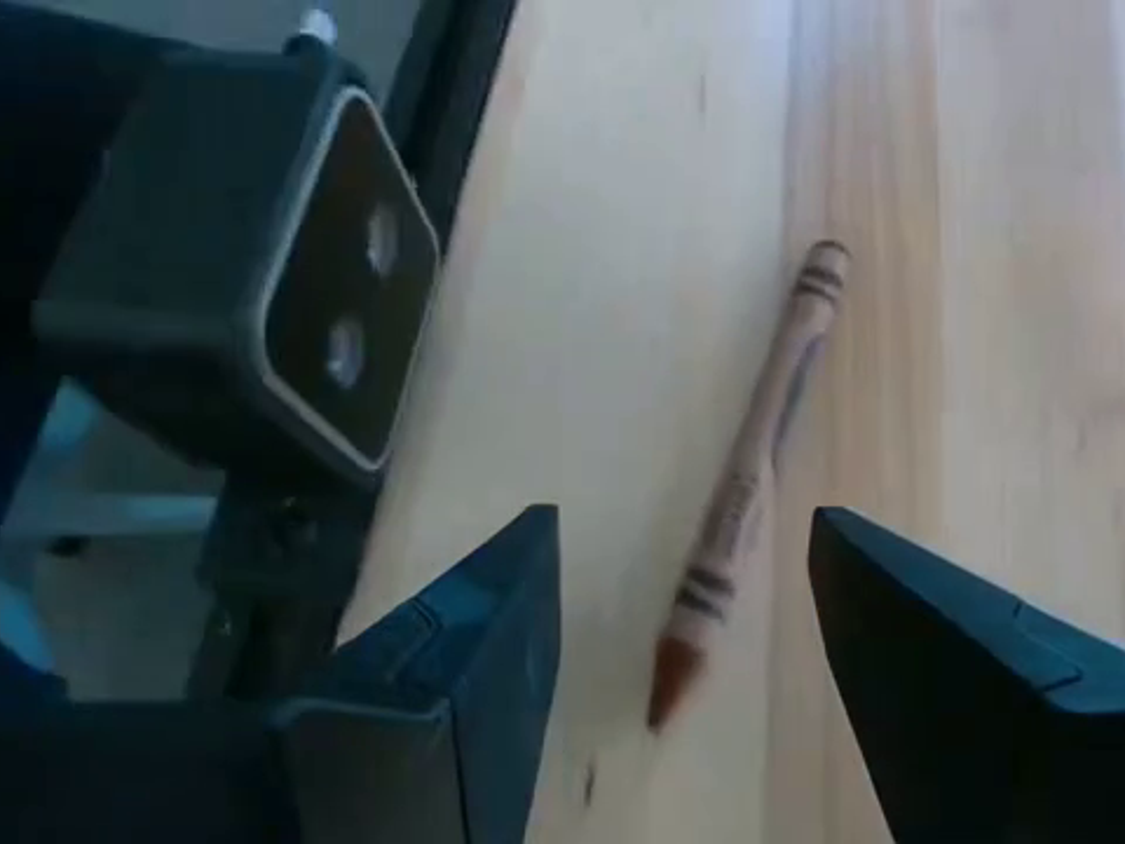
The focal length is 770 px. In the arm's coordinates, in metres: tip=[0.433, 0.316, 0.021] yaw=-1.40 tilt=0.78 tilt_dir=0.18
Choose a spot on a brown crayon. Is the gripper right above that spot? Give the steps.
Brown crayon: pixel (744, 491)
Spot straight below the gripper: (701, 568)
Error right in the picture ≈ 0.007 m
Error up in the picture ≈ 0.013 m
Picture right, in the arm's axes = (cos(yaw), sin(yaw)) = (cos(-1.40), sin(-1.40)) = (0.170, -0.985)
Picture up, in the arm's axes = (-sin(yaw), cos(yaw)) = (0.985, 0.170)
Move = error right * picture right + error up * picture up = 0.007 * (0.170, -0.985) + 0.013 * (0.985, 0.170) = (0.014, -0.005) m
Goal = tip + move = (0.433, 0.316) + (0.014, -0.005) = (0.447, 0.311) m
Length of the move = sqrt(0.014^2 + (-0.005)^2) = 0.015 m
Lined up (within 0.02 m)? 0.015 < 0.02, so yes
